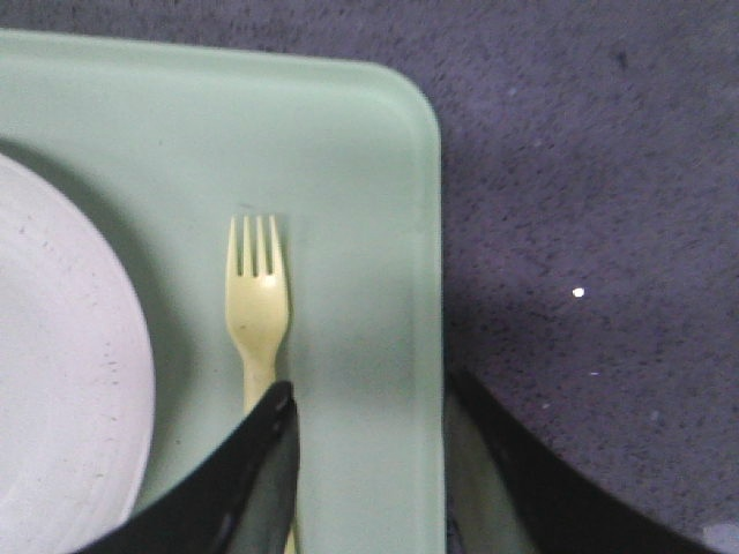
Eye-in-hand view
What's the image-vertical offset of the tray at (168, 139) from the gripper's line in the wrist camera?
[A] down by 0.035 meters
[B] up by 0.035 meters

B

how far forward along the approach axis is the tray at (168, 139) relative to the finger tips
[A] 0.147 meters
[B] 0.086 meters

A

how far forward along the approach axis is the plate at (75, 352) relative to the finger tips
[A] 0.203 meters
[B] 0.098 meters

B

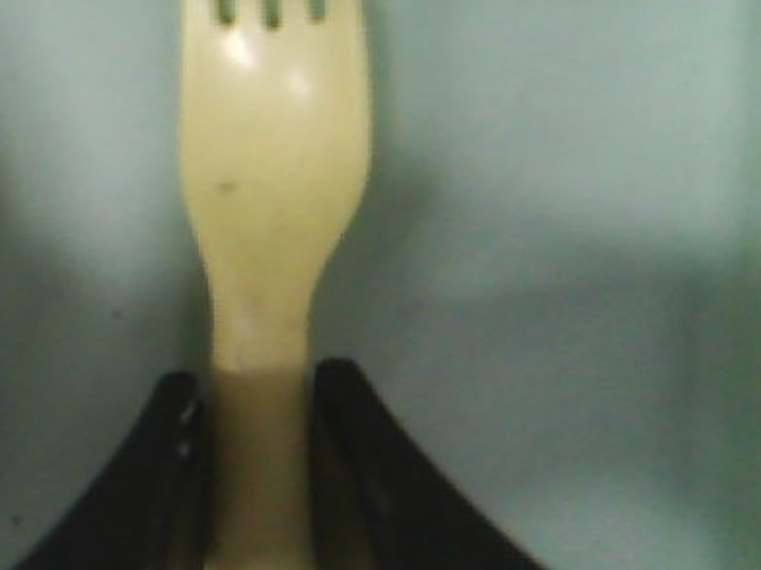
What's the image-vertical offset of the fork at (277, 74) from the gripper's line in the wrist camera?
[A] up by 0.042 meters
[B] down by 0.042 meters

A

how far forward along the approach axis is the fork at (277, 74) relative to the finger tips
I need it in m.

0.015 meters

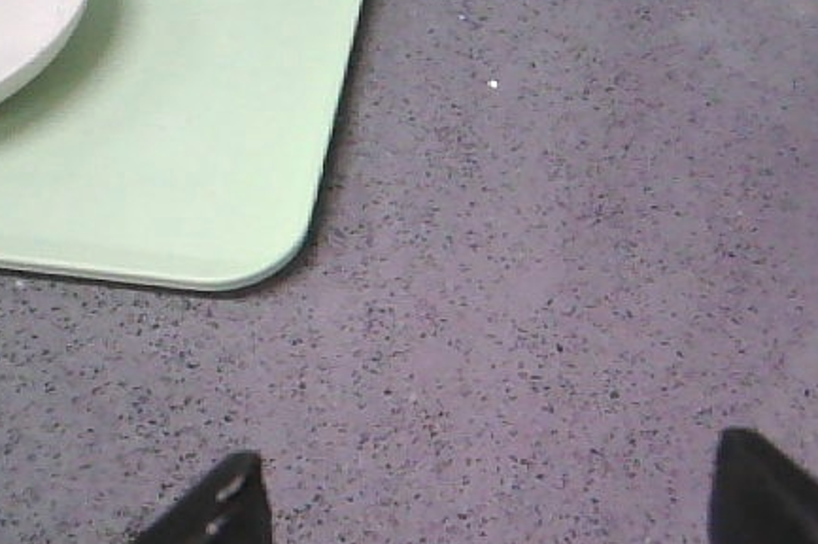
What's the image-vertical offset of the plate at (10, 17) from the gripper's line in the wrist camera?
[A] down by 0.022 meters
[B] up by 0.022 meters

B

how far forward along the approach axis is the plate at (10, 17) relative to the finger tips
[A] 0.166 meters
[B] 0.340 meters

B

